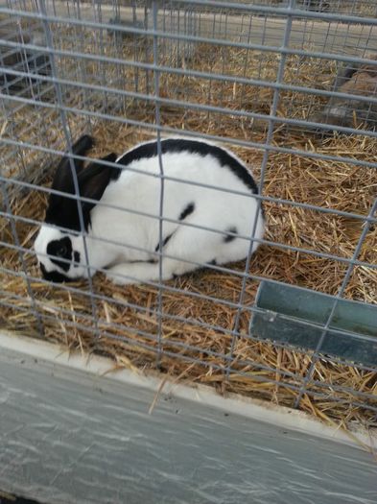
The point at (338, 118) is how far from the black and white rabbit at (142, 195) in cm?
66 centimeters
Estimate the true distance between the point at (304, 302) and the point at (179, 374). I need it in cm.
26 centimeters
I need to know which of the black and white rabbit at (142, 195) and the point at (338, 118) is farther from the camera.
the point at (338, 118)
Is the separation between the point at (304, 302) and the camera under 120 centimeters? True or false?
true
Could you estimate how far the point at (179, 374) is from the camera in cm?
111 centimeters
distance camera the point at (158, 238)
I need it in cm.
127 centimeters
